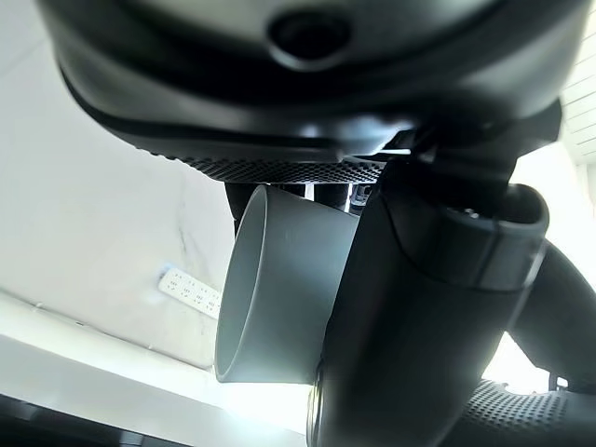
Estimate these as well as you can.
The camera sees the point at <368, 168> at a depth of 9.3 centimeters.
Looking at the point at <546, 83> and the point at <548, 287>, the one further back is the point at <548, 287>.
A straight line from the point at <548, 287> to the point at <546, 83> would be 5.0 centimeters long.
